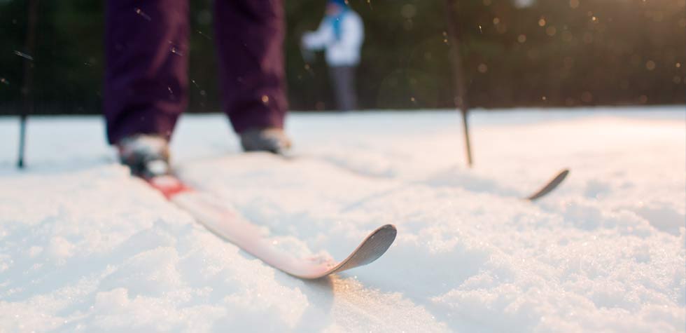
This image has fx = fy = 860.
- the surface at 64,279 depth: 1.28 meters
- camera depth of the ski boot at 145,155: 1.88 meters
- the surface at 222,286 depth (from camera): 1.25 meters
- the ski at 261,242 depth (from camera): 1.43 meters
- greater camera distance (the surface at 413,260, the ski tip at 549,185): the ski tip at 549,185
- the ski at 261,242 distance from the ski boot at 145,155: 0.56 meters
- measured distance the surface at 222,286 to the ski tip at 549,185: 0.66 meters
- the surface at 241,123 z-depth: 2.19 meters
